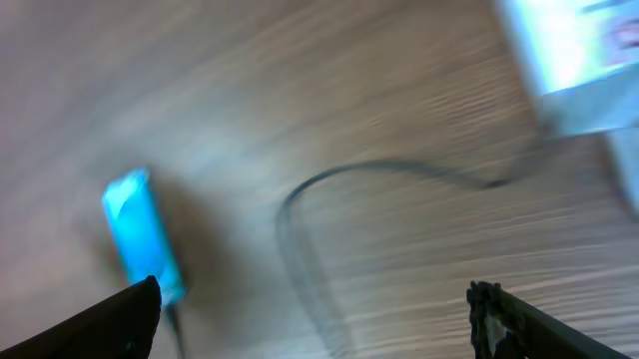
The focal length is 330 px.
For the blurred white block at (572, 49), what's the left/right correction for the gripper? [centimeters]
15.6 centimeters right.
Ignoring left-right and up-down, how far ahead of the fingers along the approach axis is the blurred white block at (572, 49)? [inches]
Around 5.6 inches.
